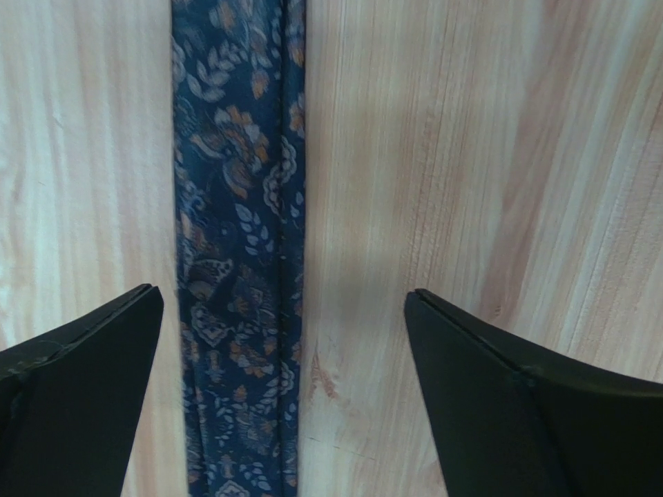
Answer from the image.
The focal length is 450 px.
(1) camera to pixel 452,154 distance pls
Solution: Approx. 15.1cm
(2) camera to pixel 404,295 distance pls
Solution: Approx. 17.1cm
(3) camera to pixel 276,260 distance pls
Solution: Approx. 15.7cm
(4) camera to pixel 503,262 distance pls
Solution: Approx. 16.7cm
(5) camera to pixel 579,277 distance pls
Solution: Approx. 17.0cm
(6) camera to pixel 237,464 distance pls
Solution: Approx. 19.2cm
